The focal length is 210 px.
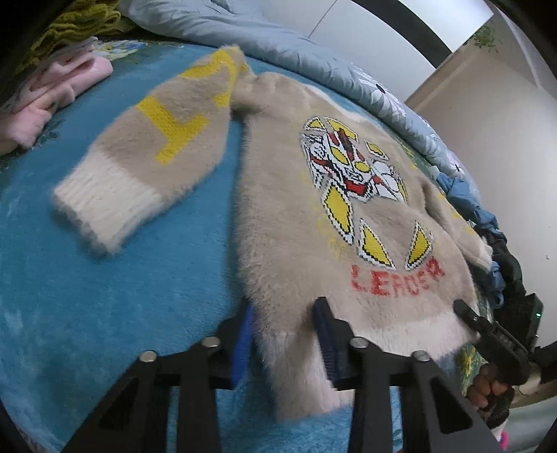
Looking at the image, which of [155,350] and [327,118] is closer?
[155,350]

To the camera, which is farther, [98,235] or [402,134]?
[402,134]

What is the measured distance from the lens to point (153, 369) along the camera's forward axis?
5.8cm

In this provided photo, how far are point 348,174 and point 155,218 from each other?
20.4 cm

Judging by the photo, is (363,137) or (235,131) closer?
(235,131)

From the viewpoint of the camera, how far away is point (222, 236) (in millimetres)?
144

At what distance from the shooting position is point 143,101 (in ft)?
0.37

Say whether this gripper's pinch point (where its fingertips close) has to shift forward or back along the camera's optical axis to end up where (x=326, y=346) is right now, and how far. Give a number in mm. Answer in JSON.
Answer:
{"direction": "back", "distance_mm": 40}

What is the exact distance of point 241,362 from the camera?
0.08 m

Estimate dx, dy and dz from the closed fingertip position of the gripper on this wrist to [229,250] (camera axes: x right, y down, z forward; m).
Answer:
(-0.033, -0.032, 0.011)

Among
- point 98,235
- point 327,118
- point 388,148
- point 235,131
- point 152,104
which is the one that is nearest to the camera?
point 98,235

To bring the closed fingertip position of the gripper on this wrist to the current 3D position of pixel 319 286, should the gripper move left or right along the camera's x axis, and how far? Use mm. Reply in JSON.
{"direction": "right", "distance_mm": 26}

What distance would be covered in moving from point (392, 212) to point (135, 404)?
0.27 m

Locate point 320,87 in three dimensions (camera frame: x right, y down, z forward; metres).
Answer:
(0.099, -0.388, 0.418)

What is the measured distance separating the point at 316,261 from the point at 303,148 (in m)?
0.14

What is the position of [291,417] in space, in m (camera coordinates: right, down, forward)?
(0.007, 0.104, 0.100)

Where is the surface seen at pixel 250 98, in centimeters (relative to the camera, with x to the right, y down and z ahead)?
(-3.6, -17.9, 21.5)

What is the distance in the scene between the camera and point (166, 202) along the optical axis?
0.13 m

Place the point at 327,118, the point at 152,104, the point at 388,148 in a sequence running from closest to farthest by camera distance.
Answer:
the point at 152,104
the point at 327,118
the point at 388,148

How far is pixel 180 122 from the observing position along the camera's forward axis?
138 millimetres

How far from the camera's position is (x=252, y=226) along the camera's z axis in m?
0.14

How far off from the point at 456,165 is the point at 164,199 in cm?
95.9

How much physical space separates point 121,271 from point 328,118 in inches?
12.98

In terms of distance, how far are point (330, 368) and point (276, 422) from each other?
6.4cm

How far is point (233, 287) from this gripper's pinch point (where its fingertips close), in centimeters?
3.0

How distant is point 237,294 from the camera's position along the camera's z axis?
130 mm

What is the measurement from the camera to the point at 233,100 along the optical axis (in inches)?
8.06
